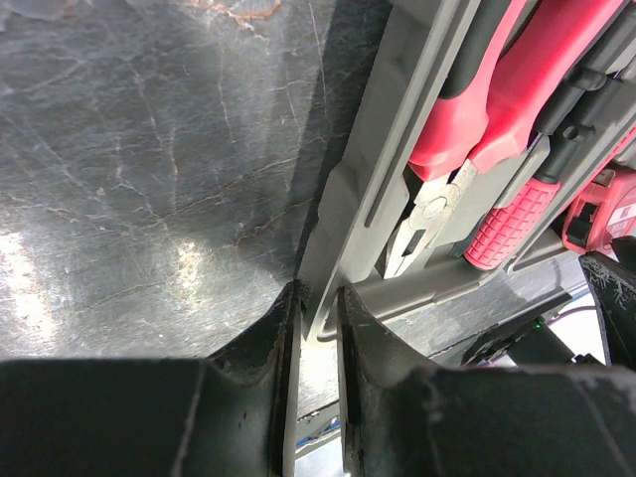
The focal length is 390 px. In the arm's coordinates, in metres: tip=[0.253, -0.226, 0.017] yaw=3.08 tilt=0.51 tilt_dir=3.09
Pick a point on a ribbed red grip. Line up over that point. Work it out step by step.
Ribbed red grip: pixel (507, 226)
Spot straight below the gripper: (318, 291)
Offset right in the image ≈ 0.090 m
Offset up in the image ≈ -0.002 m
Image right, in the arm's axes = (cos(yaw), sin(yaw)) = (cos(3.08), sin(3.08)) = (-0.998, 0.062)
Image up, in the arm's axes = (-sin(yaw), cos(yaw)) = (-0.062, -0.998)
Move = offset right * image right + offset up * image up = 0.090 * (-0.998, 0.062) + (-0.002) * (-0.062, -0.998) = (-0.090, 0.008) m
Target = tip + move = (0.253, -0.226) + (-0.090, 0.008) = (0.163, -0.218) m
Distance to move = sqrt((-0.090)^2 + 0.008^2) = 0.090 m
Lined up before the move (within 0.02 m)? 0.090 >= 0.02, so no
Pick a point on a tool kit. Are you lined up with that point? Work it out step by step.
Tool kit: pixel (491, 138)
Spot straight below the gripper: (318, 291)
Offset right in the image ≈ 0.050 m
Offset up in the image ≈ 0.060 m
Image right, in the arm's axes = (cos(yaw), sin(yaw)) = (cos(3.08), sin(3.08)) = (-0.998, 0.062)
Image up, in the arm's axes = (-sin(yaw), cos(yaw)) = (-0.062, -0.998)
Move = offset right * image right + offset up * image up = 0.050 * (-0.998, 0.062) + 0.060 * (-0.062, -0.998) = (-0.054, -0.057) m
Target = tip + move = (0.253, -0.226) + (-0.054, -0.057) = (0.199, -0.283) m
Distance to move = sqrt((-0.054)^2 + (-0.057)^2) = 0.079 m
Lined up (within 0.02 m)? 0.079 >= 0.02, so no
